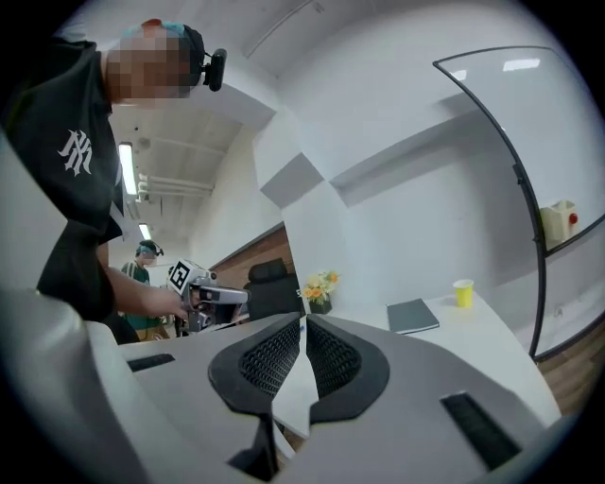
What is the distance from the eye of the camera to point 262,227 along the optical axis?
130.1cm

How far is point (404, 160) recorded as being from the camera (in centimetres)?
64.3

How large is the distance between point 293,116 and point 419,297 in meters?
1.374

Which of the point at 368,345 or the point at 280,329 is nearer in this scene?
the point at 368,345

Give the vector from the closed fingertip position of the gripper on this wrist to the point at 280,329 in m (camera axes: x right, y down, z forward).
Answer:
(-0.009, 0.005, -0.021)

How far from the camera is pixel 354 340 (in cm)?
6.2

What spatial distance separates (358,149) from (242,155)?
4.920 ft

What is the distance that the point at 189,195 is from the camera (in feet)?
6.837

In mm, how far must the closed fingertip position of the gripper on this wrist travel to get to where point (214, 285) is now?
265

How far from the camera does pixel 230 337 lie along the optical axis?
0.205 ft

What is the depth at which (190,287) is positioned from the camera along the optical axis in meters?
0.248

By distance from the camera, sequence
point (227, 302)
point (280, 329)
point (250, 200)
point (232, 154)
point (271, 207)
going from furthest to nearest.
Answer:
point (232, 154) → point (250, 200) → point (271, 207) → point (227, 302) → point (280, 329)

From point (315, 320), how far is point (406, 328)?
44.2 cm

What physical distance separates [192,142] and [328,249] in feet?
7.889

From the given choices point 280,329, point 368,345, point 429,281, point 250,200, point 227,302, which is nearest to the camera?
point 368,345

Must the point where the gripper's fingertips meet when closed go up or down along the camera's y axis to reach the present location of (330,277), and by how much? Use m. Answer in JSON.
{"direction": "down", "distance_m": 0.108}

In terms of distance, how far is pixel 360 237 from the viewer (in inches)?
33.39

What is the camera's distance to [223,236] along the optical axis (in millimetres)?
1925

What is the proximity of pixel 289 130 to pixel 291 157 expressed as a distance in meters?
0.203

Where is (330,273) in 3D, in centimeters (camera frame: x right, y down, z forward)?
(12.4, 14.5, 65.2)

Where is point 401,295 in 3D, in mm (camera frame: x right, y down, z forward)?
(559, 303, 699)

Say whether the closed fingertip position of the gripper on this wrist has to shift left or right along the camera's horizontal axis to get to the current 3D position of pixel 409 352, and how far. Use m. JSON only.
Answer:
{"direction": "right", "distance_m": 0.054}

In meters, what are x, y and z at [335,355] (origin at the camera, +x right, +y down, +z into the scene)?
(0.018, 0.065, 0.068)

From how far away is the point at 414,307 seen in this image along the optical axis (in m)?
0.436

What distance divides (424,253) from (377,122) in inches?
29.52

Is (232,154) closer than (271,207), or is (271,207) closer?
(271,207)

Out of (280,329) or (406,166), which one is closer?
(280,329)
